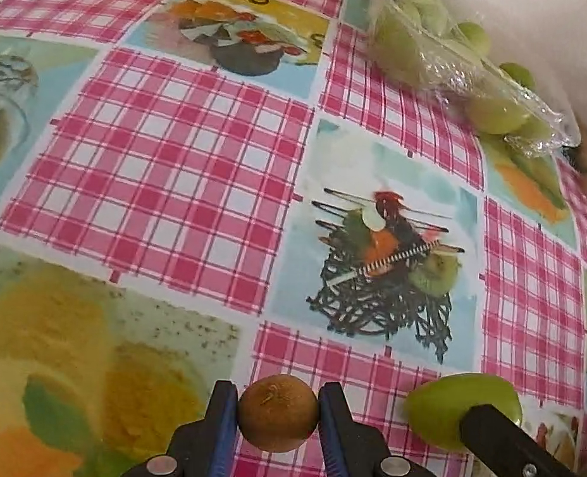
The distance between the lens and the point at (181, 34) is 211 mm.
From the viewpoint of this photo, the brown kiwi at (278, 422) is 105 mm away.
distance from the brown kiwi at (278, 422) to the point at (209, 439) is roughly 26 mm
